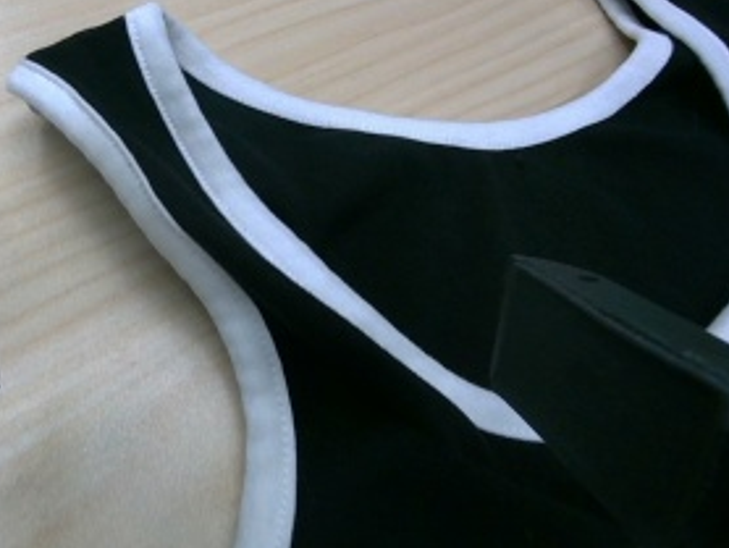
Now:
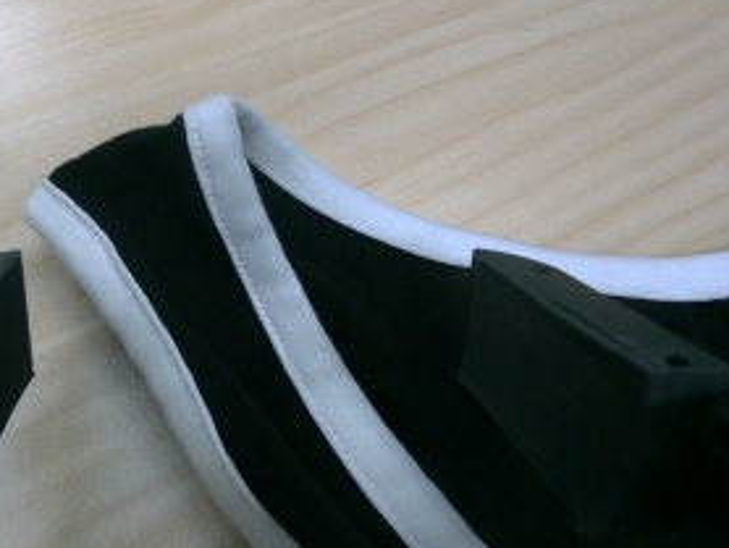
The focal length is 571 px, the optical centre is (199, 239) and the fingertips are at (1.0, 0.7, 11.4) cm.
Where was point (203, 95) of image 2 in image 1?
[138, 4]
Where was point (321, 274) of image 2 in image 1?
[233, 132]
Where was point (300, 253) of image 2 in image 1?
[216, 115]
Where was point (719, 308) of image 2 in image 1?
[508, 155]
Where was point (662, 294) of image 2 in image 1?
[469, 144]
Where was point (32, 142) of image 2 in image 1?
[9, 53]
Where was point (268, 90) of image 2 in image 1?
[191, 20]
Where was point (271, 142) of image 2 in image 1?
[190, 46]
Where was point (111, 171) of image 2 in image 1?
[74, 55]
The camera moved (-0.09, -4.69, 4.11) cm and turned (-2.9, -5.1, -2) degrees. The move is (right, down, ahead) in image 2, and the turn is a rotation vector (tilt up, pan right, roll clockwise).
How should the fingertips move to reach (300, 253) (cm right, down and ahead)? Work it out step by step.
Same point in image 1: (216, 115)
Lens distortion: small
Without the rotation = (216, 115) rotated by (2.9, 5.1, 2) degrees = (273, 85)
Parallax in y = 85 - 253 = -168 px
Pixels from centre = 85 - 239 = -154 px
Depth = (focal length × move down - pixels from centre × move ahead) / parallax = (571 × (-4.69) - (-154) × 4.11) / (-168) = (-2677.99 - (-632.94)) / (-168) = -2045.05 / (-168) = 12.2 cm
Right of the camera = (x - centre x) × depth / focal length = (300 - 199) × 12.2 / 571 = 2.2 cm
Down from the camera = (y - centre y) × depth / focal length = (253 - 239) × 12.2 / 571 = 0.3 cm
Offset = (right, down, depth) - fingertips = (2.2, 0.3, 12.2) - (1.0, 0.7, 11.4) = (1.2, -0.4, 0.8) cm
Between the fingers? maybe
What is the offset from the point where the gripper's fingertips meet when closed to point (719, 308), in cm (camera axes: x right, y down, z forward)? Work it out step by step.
Same point in image 1: (508, 155)
Lens distortion: small
Without the rotation = (508, 155) rotated by (2.9, 5.1, 2) degrees = (584, 132)
Parallax in y = 132 - 308 = -176 px
Pixels from centre = 132 - 239 = -107 px
Depth = (focal length × move down - pixels from centre × move ahead) / parallax = (571 × (-4.69) - (-107) × 4.11) / (-176) = (-2677.99 - (-439.77)) / (-176) = -2238.22 / (-176) = 12.7 cm
Right of the camera = (x - centre x) × depth / focal length = (719 - 199) × 12.7 / 571 = 11.6 cm
Down from the camera = (y - centre y) × depth / focal length = (308 - 239) × 12.7 / 571 = 1.5 cm
Offset = (right, down, depth) - fingertips = (11.6, 1.5, 12.7) - (1.0, 0.7, 11.4) = (10.6, 0.8, 1.3) cm
Between the fingers? no
